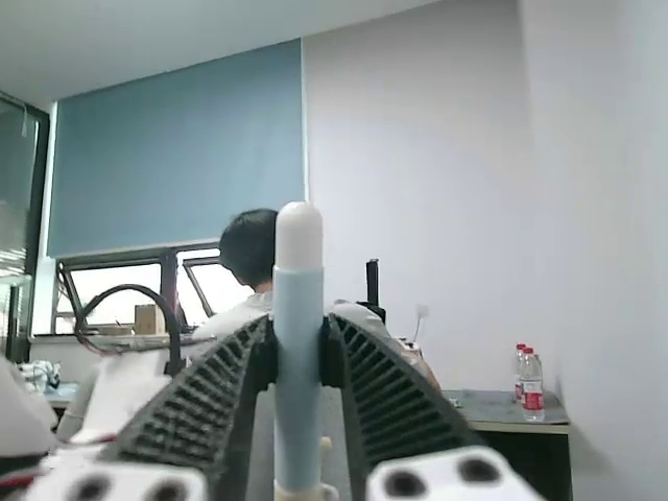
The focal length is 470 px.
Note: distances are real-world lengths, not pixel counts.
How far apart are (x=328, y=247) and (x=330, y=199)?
23.4 centimetres

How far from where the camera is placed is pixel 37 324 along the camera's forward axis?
2984 mm

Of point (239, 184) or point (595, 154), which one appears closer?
point (595, 154)

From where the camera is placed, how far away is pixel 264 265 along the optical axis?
3.359 ft

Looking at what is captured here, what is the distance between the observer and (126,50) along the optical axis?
103.55 inches

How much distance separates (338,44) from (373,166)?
67.3 cm

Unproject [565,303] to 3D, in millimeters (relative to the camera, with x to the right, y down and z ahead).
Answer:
(814, 196, 1628)

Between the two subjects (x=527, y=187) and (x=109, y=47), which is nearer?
(x=527, y=187)

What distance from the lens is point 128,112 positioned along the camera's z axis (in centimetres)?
291.1

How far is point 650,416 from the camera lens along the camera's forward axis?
1174 mm

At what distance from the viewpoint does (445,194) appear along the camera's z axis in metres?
2.070

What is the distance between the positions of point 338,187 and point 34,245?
83.45 inches

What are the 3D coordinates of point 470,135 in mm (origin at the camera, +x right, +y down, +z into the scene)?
(618, -480, 2053)

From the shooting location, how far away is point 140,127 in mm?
2857

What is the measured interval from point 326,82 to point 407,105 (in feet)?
1.497

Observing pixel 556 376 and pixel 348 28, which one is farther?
pixel 348 28

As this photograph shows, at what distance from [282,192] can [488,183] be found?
1.000 meters

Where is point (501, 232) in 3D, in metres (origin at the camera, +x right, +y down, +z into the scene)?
(0.719, -0.057, 1.959)

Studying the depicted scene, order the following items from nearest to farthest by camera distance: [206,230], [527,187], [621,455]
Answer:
[621,455], [527,187], [206,230]

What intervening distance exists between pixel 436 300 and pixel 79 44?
7.663ft

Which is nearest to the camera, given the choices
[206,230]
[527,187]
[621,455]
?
[621,455]

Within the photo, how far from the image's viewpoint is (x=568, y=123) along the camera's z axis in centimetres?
162.4

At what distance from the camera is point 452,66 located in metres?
2.120
